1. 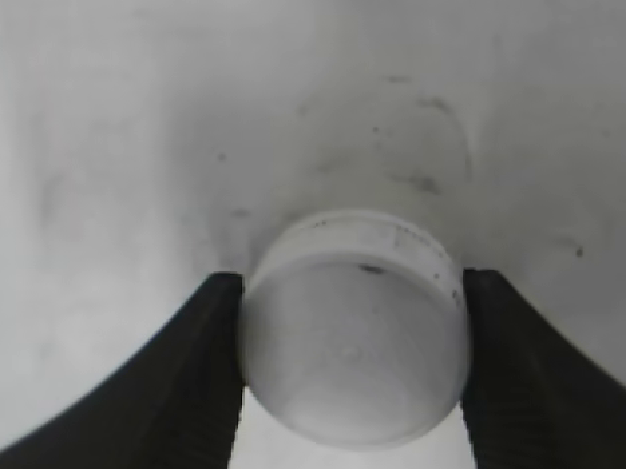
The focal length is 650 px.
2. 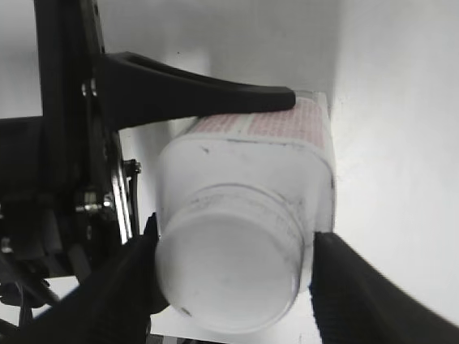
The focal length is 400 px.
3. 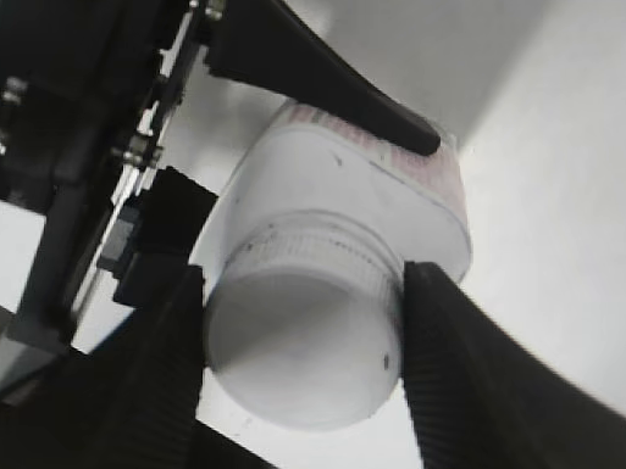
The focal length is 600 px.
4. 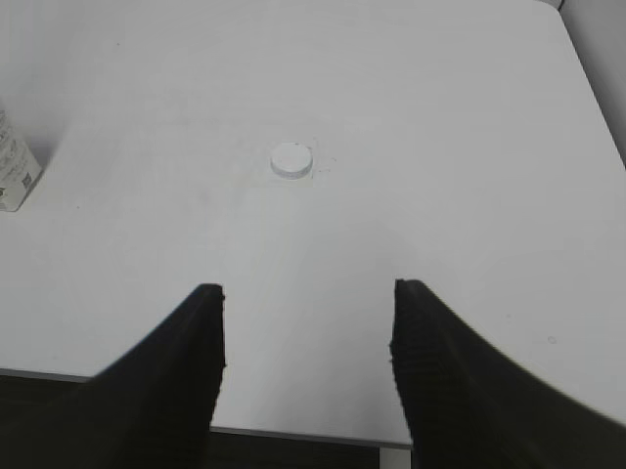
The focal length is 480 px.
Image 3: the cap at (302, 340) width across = 3 centimetres
